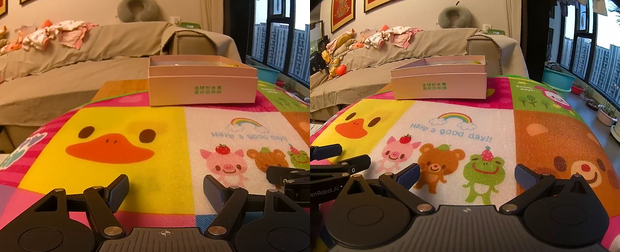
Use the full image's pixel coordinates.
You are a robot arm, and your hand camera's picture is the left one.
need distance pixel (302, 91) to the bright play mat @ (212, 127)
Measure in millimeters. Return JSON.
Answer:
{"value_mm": 2748}
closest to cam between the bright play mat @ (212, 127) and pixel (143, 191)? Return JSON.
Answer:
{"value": "pixel (143, 191)"}
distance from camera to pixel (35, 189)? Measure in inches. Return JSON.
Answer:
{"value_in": 6.0}
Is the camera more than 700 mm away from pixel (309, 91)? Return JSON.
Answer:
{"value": true}
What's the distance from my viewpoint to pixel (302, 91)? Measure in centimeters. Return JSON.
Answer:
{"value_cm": 190.9}
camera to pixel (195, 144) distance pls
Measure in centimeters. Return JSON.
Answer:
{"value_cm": 19.8}
